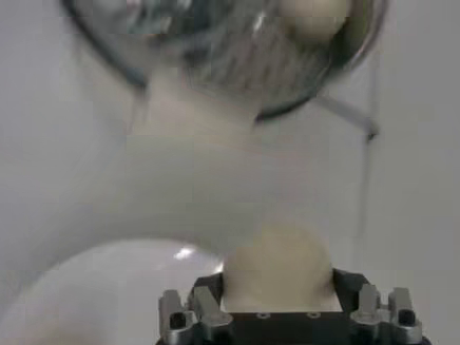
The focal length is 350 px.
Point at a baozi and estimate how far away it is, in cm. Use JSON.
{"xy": [278, 269], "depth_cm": 22.5}
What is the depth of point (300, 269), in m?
0.226
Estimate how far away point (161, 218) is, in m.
0.439
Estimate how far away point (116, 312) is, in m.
0.397
